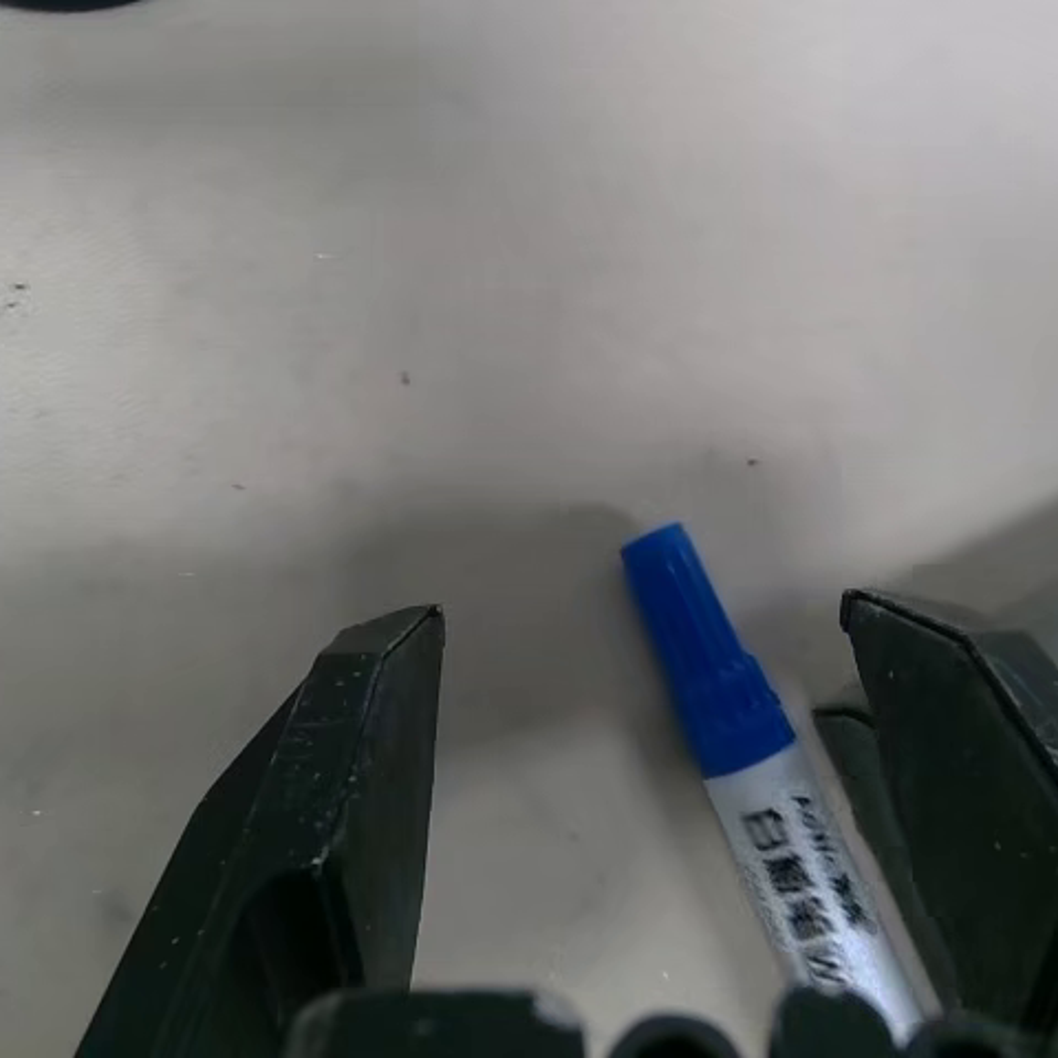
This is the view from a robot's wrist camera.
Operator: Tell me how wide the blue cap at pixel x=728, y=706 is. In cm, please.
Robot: 1.0 centimetres
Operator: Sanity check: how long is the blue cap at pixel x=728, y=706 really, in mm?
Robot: 32 millimetres
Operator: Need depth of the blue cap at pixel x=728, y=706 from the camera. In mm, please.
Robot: 109 millimetres
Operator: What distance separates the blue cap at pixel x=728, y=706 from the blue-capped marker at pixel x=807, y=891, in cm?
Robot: 2.4 centimetres
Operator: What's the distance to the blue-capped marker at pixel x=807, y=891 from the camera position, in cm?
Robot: 10.6 centimetres
